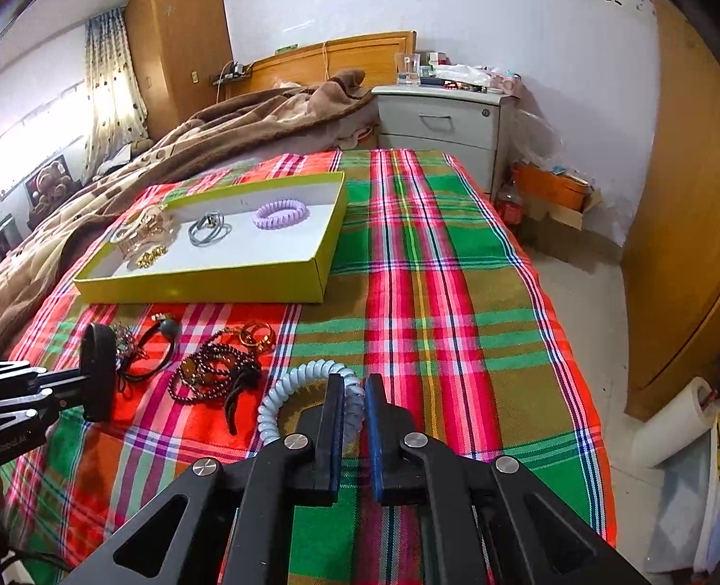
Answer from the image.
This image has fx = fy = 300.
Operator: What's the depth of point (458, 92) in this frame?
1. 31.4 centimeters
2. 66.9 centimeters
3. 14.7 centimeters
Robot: 2
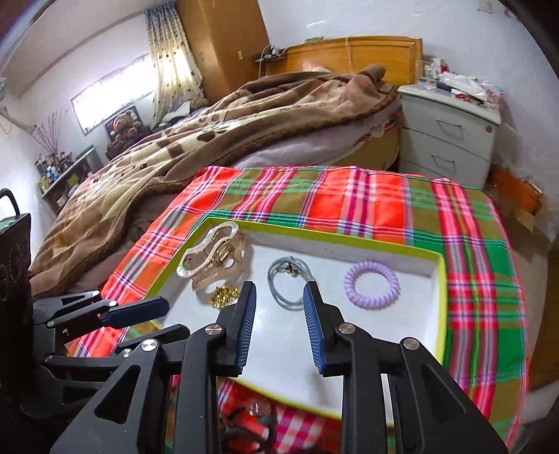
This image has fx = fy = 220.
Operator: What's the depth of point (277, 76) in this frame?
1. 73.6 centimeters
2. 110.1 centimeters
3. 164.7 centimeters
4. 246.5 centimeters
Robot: 2
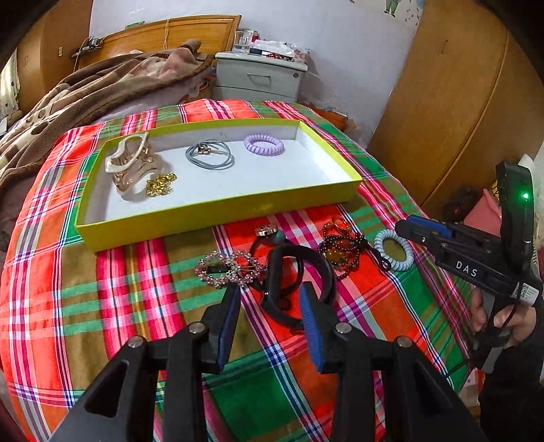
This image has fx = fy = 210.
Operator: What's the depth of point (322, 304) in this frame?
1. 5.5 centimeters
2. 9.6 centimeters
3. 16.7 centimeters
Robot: 2
